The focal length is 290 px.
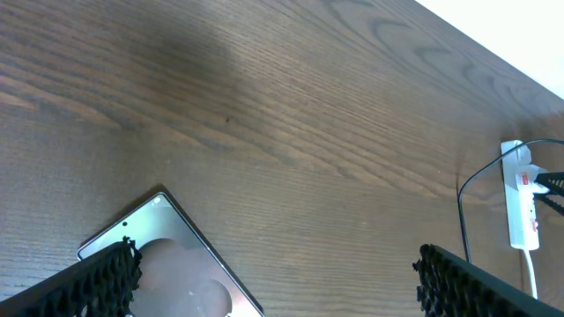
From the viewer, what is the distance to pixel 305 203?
0.331 m

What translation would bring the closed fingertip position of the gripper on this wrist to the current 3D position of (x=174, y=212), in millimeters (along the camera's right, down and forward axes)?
(-95, 14, 156)

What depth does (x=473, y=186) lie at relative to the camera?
20.02 inches

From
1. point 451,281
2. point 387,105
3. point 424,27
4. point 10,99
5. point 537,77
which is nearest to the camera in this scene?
point 451,281

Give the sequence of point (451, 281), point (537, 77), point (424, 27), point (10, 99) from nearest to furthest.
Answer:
1. point (451, 281)
2. point (10, 99)
3. point (424, 27)
4. point (537, 77)

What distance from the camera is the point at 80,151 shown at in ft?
0.767

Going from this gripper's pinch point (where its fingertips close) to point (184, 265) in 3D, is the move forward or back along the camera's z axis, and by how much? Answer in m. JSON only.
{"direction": "forward", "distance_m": 0.154}

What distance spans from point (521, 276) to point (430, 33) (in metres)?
0.488

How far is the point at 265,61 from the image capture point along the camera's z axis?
337mm

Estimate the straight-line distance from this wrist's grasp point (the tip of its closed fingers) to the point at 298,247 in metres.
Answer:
0.232

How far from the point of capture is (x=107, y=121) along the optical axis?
247mm

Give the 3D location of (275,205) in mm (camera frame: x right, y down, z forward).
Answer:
(-10, 51, 312)

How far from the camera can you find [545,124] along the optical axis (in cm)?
71.4

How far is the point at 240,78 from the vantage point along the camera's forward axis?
317 millimetres

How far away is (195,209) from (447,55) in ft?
1.754

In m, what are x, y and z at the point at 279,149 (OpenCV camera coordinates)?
(-0.005, -0.011, 0.327)

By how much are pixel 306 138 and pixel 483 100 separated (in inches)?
17.88

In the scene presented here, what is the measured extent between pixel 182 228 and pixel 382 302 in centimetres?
27.0

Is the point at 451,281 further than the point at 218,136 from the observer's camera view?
No

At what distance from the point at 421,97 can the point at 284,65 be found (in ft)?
0.859

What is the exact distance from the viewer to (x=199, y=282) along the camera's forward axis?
0.253 metres

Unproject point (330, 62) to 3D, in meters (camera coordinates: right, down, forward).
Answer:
(0.063, -0.131, 0.388)

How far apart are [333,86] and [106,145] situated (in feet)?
0.895

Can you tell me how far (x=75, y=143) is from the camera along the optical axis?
23.3 cm

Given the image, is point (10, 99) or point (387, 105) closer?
point (10, 99)

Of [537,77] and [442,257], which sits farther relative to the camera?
[537,77]

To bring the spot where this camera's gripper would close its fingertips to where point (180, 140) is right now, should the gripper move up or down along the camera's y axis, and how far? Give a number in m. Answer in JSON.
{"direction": "up", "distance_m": 0.051}
